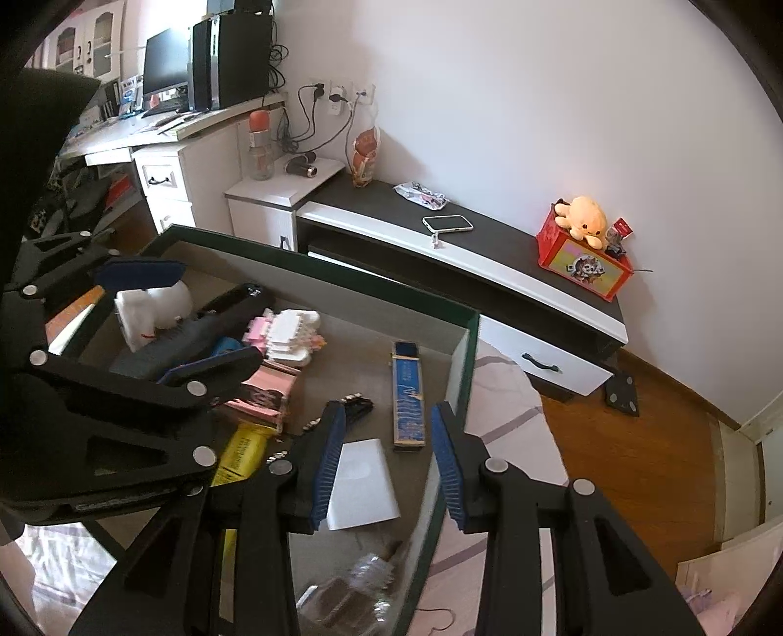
Tell me: the plush octopus or the white card, which is nearer the camera? Answer in a sentence.

It's the white card.

Please work out how wide the narrow blue box at (409, 396) is. (in mm) Tell me briefly.

21 mm

Depth of the narrow blue box at (409, 396) from the viewer? (in mm) Tell me briefly.

Roughly 197 mm.

Give me the range from the camera to the green-rimmed open box at (343, 278). (in mm) Tell me briefly.

Approximately 211 mm.

